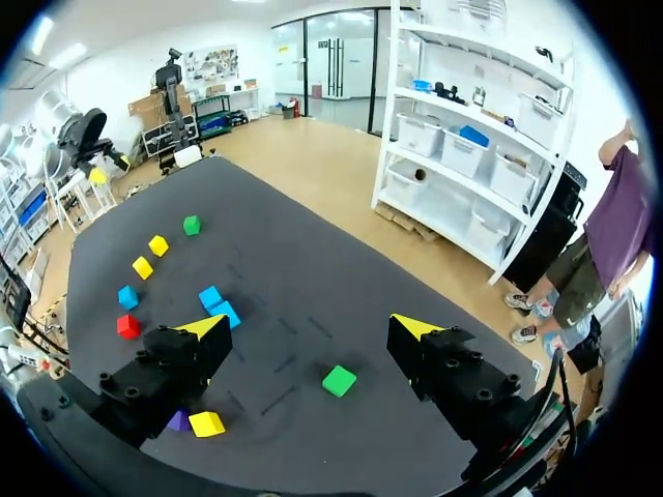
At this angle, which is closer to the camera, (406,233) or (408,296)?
(408,296)

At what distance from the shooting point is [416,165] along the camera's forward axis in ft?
4.677

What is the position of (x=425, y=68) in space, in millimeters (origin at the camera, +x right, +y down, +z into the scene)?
(808, -1299, 1108)

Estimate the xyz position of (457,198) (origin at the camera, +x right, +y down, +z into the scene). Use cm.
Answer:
(115.5, -35.7, 152.4)

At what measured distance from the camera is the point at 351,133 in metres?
3.021

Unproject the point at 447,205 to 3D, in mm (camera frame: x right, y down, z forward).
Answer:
(985, -273, 1447)

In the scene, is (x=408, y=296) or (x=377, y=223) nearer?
(x=408, y=296)

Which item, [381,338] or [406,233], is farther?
[406,233]

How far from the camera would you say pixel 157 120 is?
1857mm

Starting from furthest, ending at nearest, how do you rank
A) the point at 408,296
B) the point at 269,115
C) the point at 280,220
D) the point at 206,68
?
the point at 269,115 → the point at 206,68 → the point at 280,220 → the point at 408,296

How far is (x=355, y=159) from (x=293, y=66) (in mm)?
2467

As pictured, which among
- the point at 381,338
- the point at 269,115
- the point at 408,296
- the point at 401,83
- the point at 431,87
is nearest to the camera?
the point at 381,338

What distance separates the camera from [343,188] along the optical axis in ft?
6.162

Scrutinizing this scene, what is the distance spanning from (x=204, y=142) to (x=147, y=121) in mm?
1127

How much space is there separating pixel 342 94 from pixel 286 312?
3.630 metres

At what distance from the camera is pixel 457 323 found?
29.0 cm

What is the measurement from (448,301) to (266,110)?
4.398 meters

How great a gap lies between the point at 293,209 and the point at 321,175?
64.55 inches

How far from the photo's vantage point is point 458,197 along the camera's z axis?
1.516 meters

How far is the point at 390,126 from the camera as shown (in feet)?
4.007

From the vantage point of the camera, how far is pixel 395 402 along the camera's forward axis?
21.5 cm

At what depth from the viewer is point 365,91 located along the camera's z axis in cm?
266.6

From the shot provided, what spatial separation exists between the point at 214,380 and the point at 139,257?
13.66 inches
